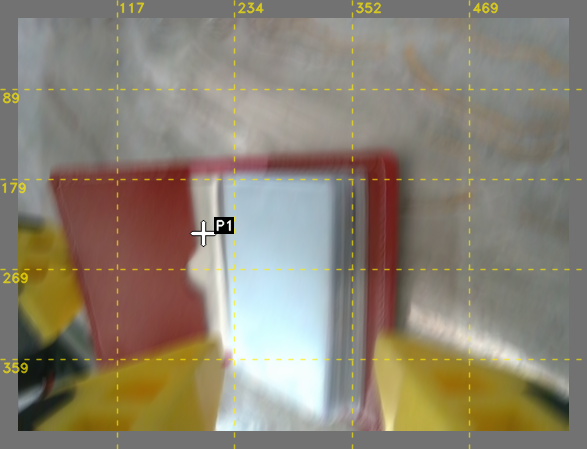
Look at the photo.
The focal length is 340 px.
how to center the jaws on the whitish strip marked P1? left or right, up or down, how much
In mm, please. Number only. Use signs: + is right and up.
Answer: [-43, 1]
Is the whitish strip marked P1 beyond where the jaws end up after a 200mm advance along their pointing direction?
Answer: no
